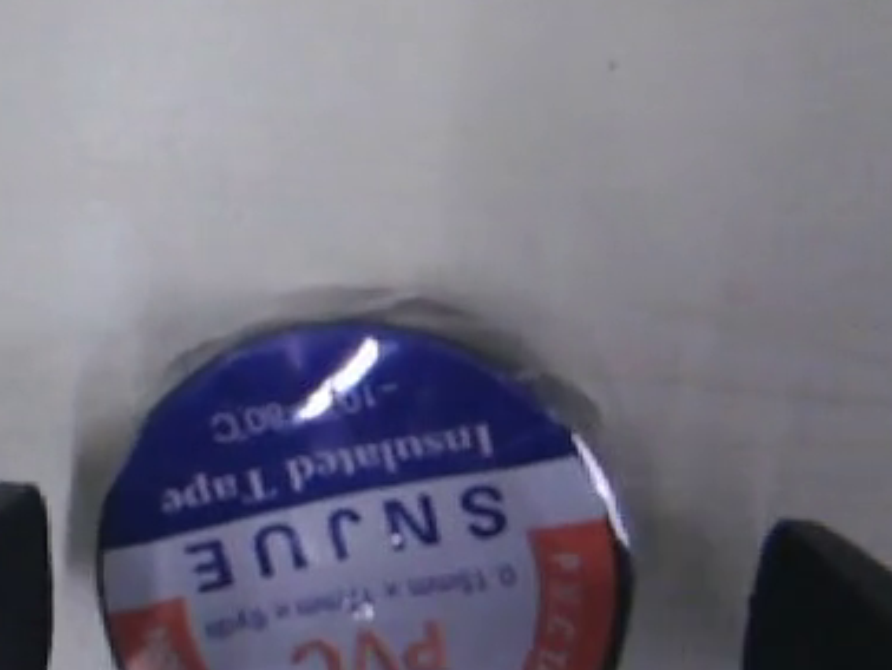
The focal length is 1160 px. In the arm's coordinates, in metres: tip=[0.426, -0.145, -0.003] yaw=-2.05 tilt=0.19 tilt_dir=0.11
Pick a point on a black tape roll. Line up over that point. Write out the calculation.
Black tape roll: at (362, 583)
Going straight down, the gripper lands at: (393, 624)
Error right in the image ≈ -0.003 m
Error up in the image ≈ 0.008 m
Image right, in the arm's axes = (cos(yaw), sin(yaw)) = (cos(-2.05), sin(-2.05)) = (-0.461, -0.887)
Image up, in the arm's axes = (-sin(yaw), cos(yaw)) = (0.887, -0.461)
Move = error right * image right + error up * image up = -0.003 * (-0.461, -0.887) + 0.008 * (0.887, -0.461) = (0.008, -0.001) m
Goal = tip + move = (0.426, -0.145) + (0.008, -0.001) = (0.434, -0.146) m
Length of the move = sqrt(0.008^2 + (-0.001)^2) = 0.008 m
Lined up before the move (within 0.02 m)? 0.008 < 0.02, so yes
